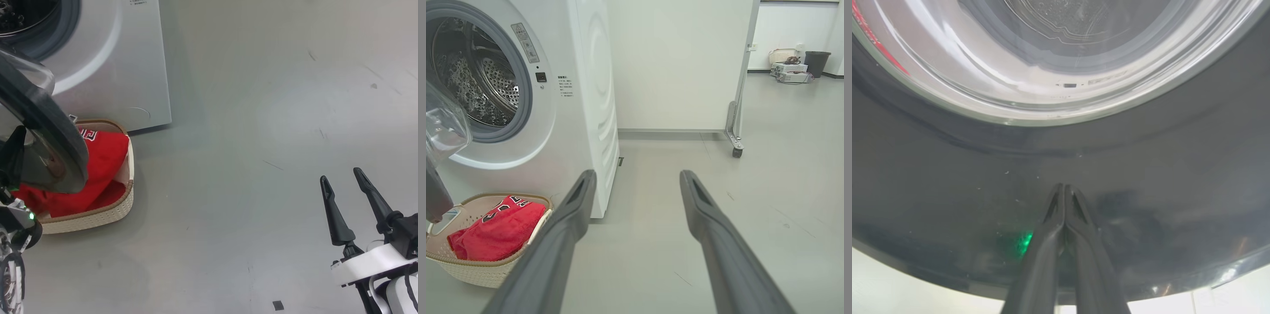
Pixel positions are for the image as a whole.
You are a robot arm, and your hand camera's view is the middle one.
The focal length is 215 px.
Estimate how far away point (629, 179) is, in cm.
90.5
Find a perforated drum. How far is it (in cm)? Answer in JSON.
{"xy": [481, 87], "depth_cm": 58.5}
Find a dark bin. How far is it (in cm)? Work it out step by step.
Location: (817, 63)
Opposite edges: (804, 62), (824, 65)
Size in the image = sqrt((824 - 804)^2 + (65 - 62)^2) = 20 px
Real size: about 22.8 cm
Depth = focal length * real size / size in the image = 215 * 22.8 / 20 = 245.1 cm
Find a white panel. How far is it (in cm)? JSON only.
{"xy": [677, 65], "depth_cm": 98.6}
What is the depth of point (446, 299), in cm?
51.2
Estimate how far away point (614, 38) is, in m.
0.96
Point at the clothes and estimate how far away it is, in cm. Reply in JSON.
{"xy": [499, 232], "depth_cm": 50.3}
